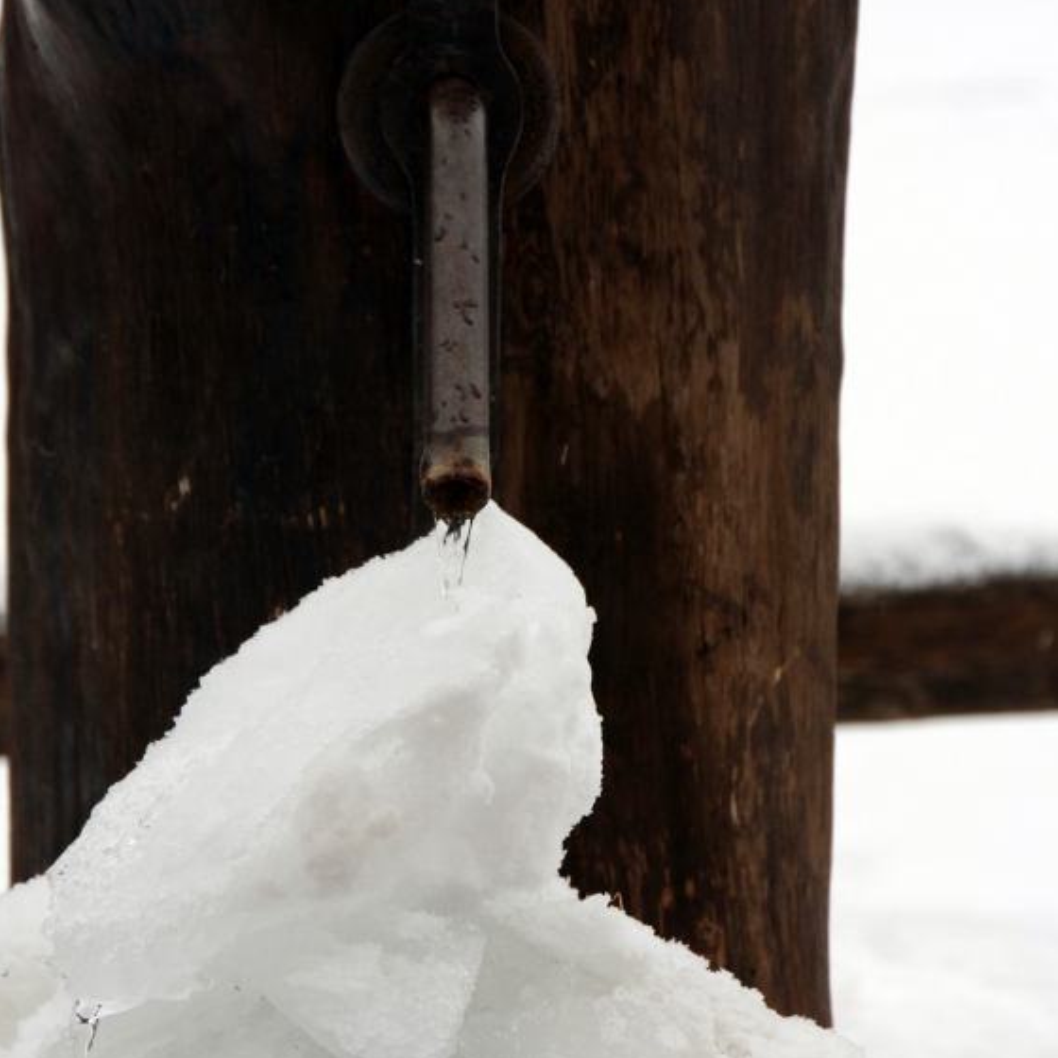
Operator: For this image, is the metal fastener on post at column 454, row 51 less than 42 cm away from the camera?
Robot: no
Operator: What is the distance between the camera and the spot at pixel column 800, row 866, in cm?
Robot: About 108.5 cm from the camera.
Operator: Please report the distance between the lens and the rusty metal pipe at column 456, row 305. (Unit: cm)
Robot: I'd estimate 91.1 cm.
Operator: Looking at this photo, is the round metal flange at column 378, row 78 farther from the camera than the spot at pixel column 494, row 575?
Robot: yes
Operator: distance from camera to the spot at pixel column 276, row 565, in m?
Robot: I'd say 1.021 m.
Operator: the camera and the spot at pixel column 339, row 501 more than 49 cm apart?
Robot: yes
